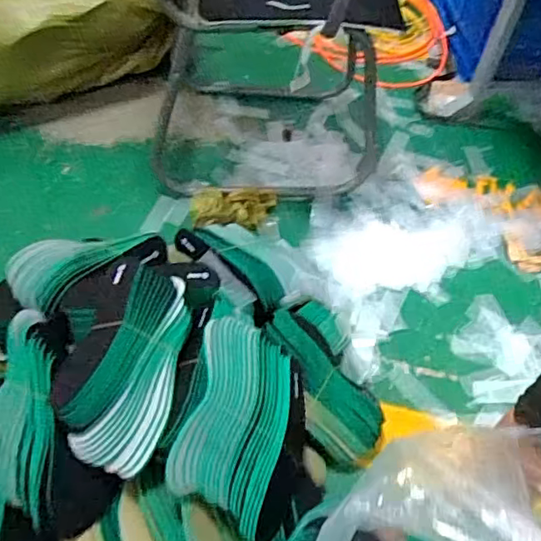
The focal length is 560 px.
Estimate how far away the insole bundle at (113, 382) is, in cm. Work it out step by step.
Opposite edges: (135, 261), (90, 465)
Actual size ≈ 30.1 cm
Apparent size = √((135 - 90)² + (465 - 261)²) = 209 px
Distance = focal length · actual size / apparent size = 560 · 30.1 / 209 = 80.7 cm
